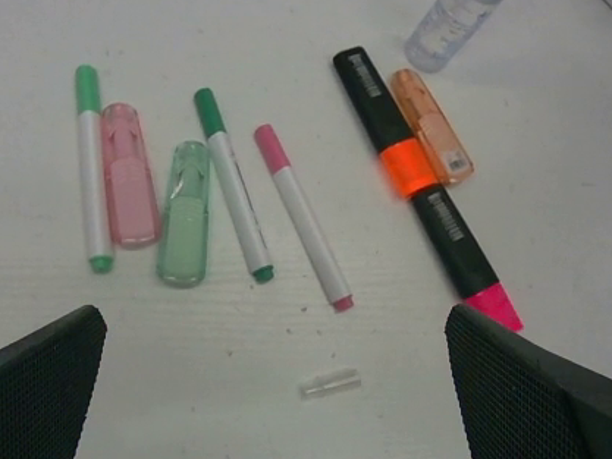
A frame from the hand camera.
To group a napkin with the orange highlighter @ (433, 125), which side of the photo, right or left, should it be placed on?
Right.
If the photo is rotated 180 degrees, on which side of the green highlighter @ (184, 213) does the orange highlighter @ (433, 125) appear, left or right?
Left.
